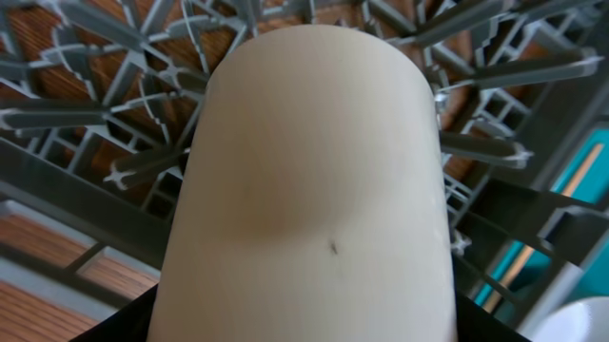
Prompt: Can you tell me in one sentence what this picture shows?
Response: A smooth, pale rounded object with a small dark speck is held close to the camera above a dark pronged dish rack, with a wooden surface visible below and something teal off to the right.

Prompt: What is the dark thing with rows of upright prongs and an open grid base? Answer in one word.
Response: Rack

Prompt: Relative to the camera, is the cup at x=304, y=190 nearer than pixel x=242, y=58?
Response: Yes

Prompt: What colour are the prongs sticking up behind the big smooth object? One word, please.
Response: Grey

